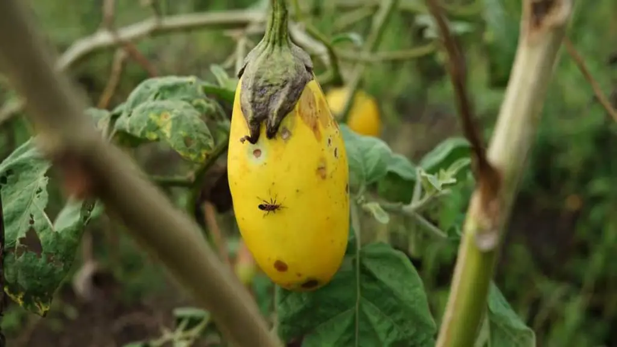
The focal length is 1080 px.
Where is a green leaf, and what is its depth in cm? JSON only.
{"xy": [362, 301], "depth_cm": 53.3}
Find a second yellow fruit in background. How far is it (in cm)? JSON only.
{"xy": [358, 111], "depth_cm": 78.8}
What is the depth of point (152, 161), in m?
1.11
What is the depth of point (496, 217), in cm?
40.2
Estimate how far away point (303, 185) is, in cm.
47.3
